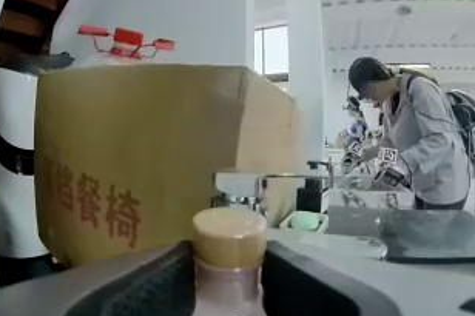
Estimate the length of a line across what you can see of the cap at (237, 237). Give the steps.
Actual size ≈ 3.1 cm
Edges: (192, 237), (266, 237)
Size in the image = 266 − 192 = 74 px
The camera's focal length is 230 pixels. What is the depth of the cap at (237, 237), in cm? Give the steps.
Distance = focal length × actual size ÷ size in the image = 230 × 3.1 ÷ 74 = 9.6 cm
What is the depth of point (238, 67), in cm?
27.5
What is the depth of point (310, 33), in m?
1.576
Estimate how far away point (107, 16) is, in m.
1.262
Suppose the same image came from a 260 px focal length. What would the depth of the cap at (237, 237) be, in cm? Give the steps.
Distance = focal length × actual size ÷ size in the image = 260 × 3.1 ÷ 74 = 10.9 cm
